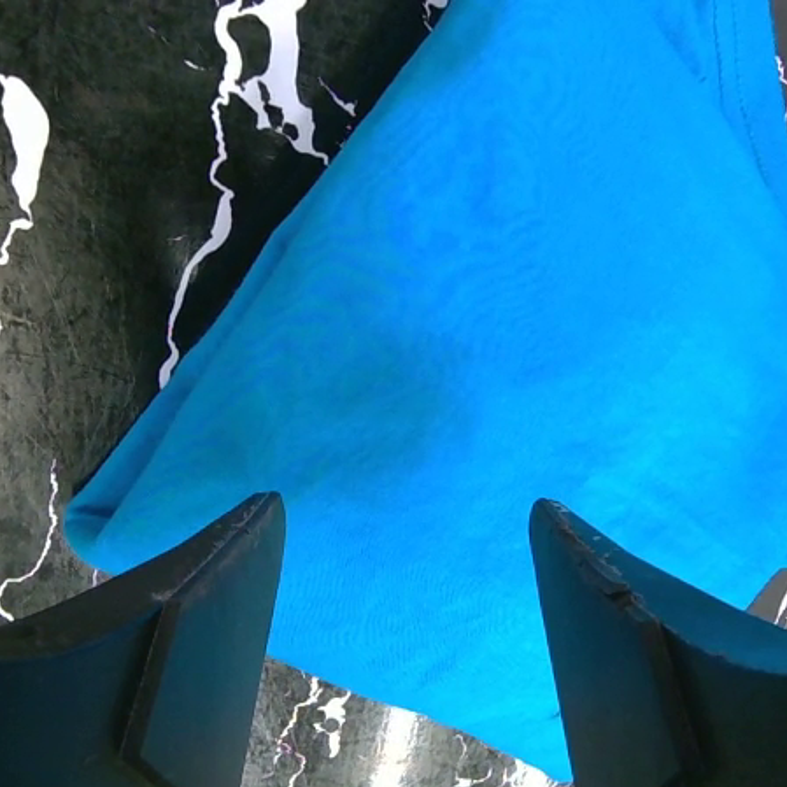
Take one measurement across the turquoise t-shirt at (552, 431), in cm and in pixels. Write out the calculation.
Physical size ≈ 22.0 cm
Endpoints: (357, 692), (784, 125)
Size in pixels = √((784 − 357)² + (692 − 125)²) = 710 px
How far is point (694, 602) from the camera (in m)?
0.089
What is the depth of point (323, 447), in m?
0.164
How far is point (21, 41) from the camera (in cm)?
14.1
